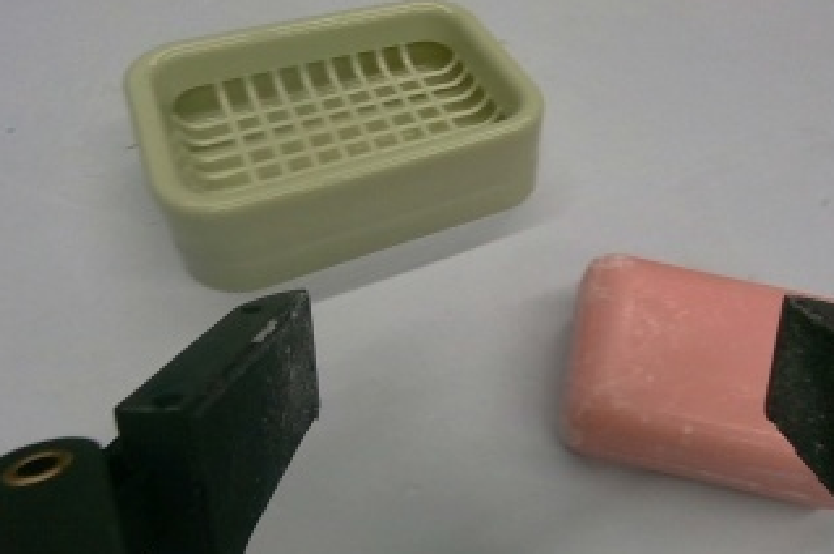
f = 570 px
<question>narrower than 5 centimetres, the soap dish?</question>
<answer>no</answer>
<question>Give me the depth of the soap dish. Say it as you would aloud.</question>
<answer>nineteen centimetres</answer>
